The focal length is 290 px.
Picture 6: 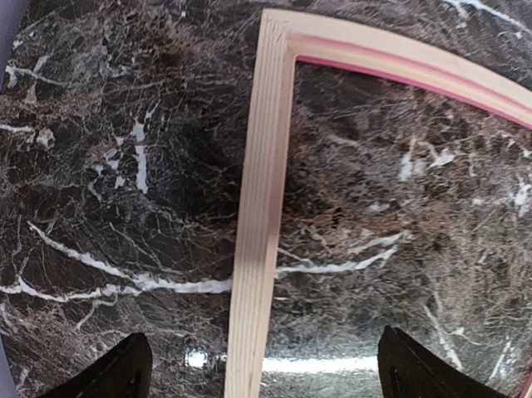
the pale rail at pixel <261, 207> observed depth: 129 mm.
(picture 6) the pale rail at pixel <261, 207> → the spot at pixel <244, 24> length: 106 mm.
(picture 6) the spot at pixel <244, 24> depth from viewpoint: 142 mm.
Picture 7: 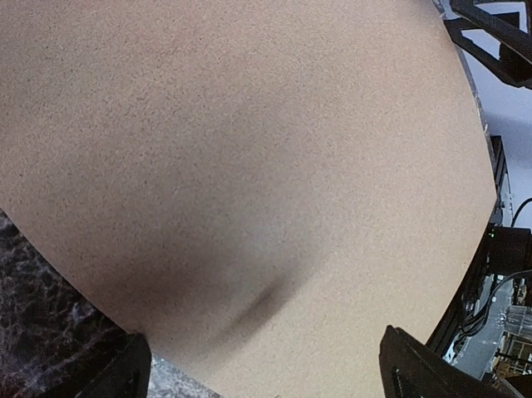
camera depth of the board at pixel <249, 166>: 114 mm.
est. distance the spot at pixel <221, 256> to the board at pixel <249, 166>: 38 mm.
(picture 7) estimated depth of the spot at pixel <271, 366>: 124 mm.
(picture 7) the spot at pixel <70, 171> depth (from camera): 81 mm.
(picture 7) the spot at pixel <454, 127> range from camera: 216 mm.
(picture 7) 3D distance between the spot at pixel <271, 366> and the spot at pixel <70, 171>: 123 mm.
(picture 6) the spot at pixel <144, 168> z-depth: 144 mm.
